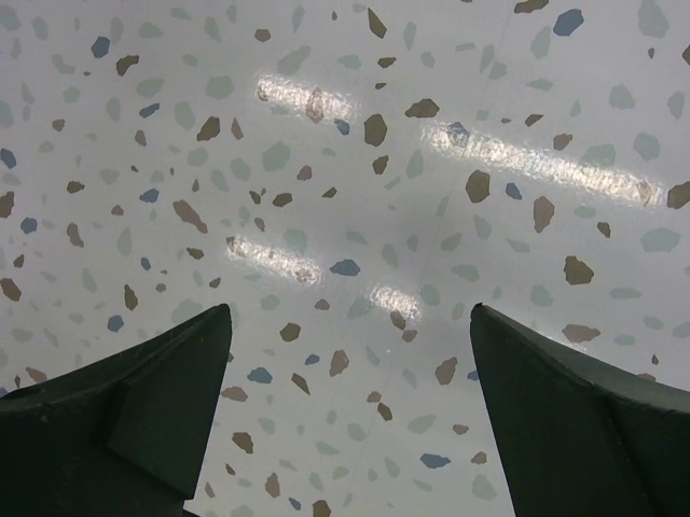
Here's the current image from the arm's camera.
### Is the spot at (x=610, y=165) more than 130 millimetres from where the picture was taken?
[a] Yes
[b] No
a

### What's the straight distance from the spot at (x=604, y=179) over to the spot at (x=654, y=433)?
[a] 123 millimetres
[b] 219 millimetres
b

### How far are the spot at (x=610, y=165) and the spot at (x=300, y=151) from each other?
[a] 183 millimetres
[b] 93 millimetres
a

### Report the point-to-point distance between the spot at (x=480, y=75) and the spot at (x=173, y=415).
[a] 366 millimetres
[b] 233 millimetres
b

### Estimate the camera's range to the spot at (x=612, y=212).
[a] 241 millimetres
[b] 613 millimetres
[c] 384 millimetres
a

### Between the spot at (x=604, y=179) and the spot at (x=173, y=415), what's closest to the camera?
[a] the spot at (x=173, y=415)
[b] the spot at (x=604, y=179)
a

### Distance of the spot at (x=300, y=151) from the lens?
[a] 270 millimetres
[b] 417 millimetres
a

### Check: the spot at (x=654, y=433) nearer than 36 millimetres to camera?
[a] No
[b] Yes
a

